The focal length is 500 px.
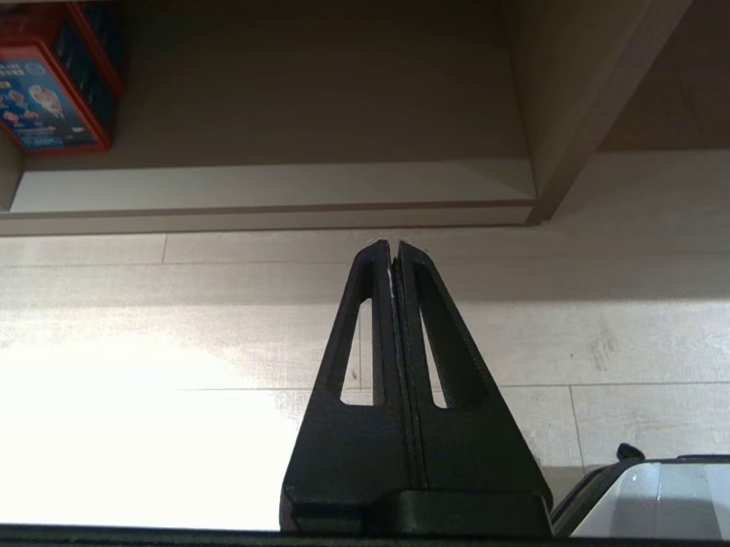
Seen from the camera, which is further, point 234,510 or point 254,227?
point 254,227

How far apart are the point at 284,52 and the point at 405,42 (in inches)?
7.99

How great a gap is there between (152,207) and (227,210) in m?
0.110

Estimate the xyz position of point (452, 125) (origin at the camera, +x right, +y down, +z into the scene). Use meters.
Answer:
(0.134, -0.228, 0.764)

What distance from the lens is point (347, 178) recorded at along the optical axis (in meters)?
0.731

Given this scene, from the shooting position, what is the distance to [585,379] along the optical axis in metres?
0.686

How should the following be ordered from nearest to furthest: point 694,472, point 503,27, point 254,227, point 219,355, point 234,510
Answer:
point 694,472, point 234,510, point 219,355, point 254,227, point 503,27

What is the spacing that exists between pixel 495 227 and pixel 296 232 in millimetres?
313

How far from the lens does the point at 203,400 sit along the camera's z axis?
672 millimetres

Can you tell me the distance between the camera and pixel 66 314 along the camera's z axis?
2.375 ft

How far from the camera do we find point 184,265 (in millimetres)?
756

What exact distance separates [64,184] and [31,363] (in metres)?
0.270

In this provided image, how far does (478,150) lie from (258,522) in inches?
23.26

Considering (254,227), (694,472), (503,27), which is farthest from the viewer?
(503,27)

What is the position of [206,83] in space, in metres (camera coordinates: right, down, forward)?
(-0.259, -0.311, 0.800)

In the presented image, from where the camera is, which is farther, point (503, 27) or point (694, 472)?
point (503, 27)

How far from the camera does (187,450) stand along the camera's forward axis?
0.644 meters

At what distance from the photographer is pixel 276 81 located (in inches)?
31.50

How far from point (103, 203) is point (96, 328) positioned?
186 millimetres

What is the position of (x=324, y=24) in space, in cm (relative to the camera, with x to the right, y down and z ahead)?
(-7.0, -42.8, 84.6)

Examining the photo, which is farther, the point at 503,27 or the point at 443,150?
the point at 503,27

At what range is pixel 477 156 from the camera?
0.743m

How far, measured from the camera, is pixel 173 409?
2.185ft
